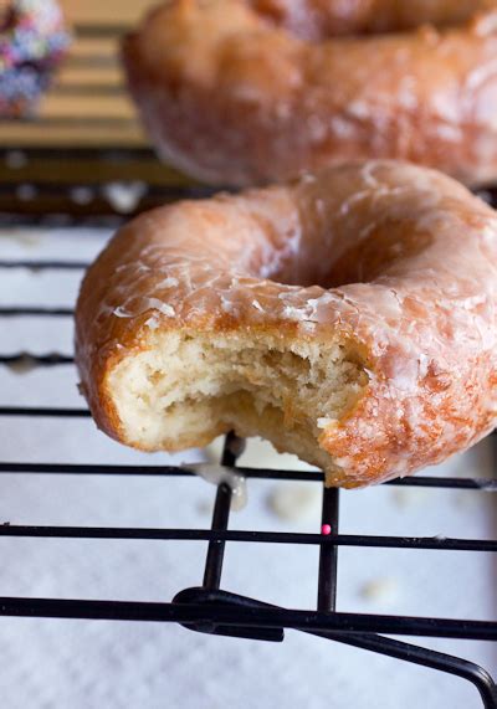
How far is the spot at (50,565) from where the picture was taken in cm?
34.6 centimeters
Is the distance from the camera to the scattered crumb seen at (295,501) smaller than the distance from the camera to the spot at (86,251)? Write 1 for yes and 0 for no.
1
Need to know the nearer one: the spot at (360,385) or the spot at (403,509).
the spot at (360,385)
